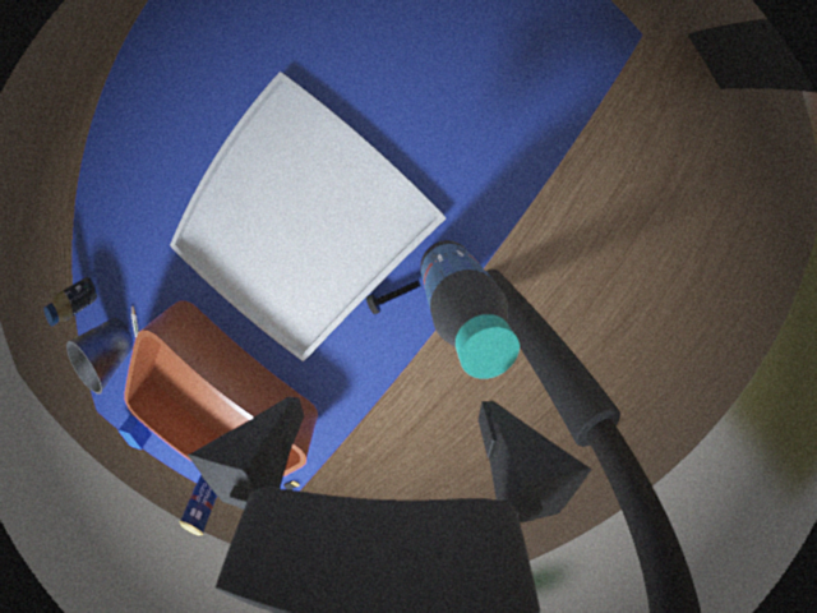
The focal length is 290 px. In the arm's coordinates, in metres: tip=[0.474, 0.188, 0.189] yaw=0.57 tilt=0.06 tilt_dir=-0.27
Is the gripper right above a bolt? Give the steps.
Bolt: at (389, 295)
Going straight down, the gripper lands at: (392, 298)
Gap right in the picture ≈ -0.002 m
Gap up in the picture ≈ 0.002 m
Picture right, in the arm's axes = (cos(yaw), sin(yaw)) = (cos(0.57), sin(0.57)) = (0.842, 0.540)
Picture up, in the arm's axes = (-sin(yaw), cos(yaw)) = (-0.540, 0.842)
Move = gap right · picture right + gap up · picture up = -0.002 · (0.842, 0.540) + 0.002 · (-0.540, 0.842) = (-0.003, 0.001) m
New position = tip + move = (0.474, 0.188) + (-0.003, 0.001) = (0.471, 0.189) m
Distance to move = √((-0.003)² + 0.001²) = 0.003 m
Lined up (within 0.02 m)? 0.003 < 0.02, so yes
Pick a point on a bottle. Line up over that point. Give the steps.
Bottle: at (469, 309)
Going straight down, the gripper lands at: (392, 298)
Gap right in the picture ≈ 0.043 m
Gap up in the picture ≈ 0.040 m, ignoring height (the point only appears below the landing spot because of the viewpoint)
Picture right, in the arm's axes = (cos(yaw), sin(yaw)) = (cos(0.57), sin(0.57)) = (0.842, 0.540)
Picture up, in the arm's axes = (-sin(yaw), cos(yaw)) = (-0.540, 0.842)
Move = gap right · picture right + gap up · picture up = 0.043 · (0.842, 0.540) + 0.040 · (-0.540, 0.842) = (0.015, 0.057) m
New position = tip + move = (0.474, 0.188) + (0.015, 0.057) = (0.489, 0.245) m
Distance to move = √(0.015² + 0.057²) = 0.059 m
Lined up already (within 0.02 m)? 0.059 ≥ 0.02, so no
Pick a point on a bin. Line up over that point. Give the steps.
Bin: at (189, 400)
Going straight down, the gripper lands at: (392, 298)
Gap right in the picture ≈ -0.314 m
Gap up in the picture ≈ -0.163 m
Picture right, in the arm's axes = (cos(yaw), sin(yaw)) = (cos(0.57), sin(0.57)) = (0.842, 0.540)
Picture up, in the arm's axes = (-sin(yaw), cos(yaw)) = (-0.540, 0.842)
Move = gap right · picture right + gap up · picture up = -0.314 · (0.842, 0.540) + (-0.163) · (-0.540, 0.842) = (-0.176, -0.307) m
New position = tip + move = (0.474, 0.188) + (-0.176, -0.307) = (0.298, -0.119) m
Distance to move = √((-0.176)² + (-0.307)²) = 0.354 m
Lined up already (within 0.02 m)? 0.354 ≥ 0.02, so no
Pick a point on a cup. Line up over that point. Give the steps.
Cup: at (100, 353)
Going straight down, the gripper lands at: (392, 298)
Gap right in the picture ≈ -0.385 m
Gap up in the picture ≈ -0.042 m
Picture right, in the arm's axes = (cos(yaw), sin(yaw)) = (cos(0.57), sin(0.57)) = (0.842, 0.540)
Picture up, in the arm's axes = (-sin(yaw), cos(yaw)) = (-0.540, 0.842)
Move = gap right · picture right + gap up · picture up = -0.385 · (0.842, 0.540) + (-0.042) · (-0.540, 0.842) = (-0.301, -0.243) m
New position = tip + move = (0.474, 0.188) + (-0.301, -0.243) = (0.173, -0.055) m
Distance to move = √((-0.301)² + (-0.243)²) = 0.387 m
Lined up already (within 0.02 m)? 0.387 ≥ 0.02, so no
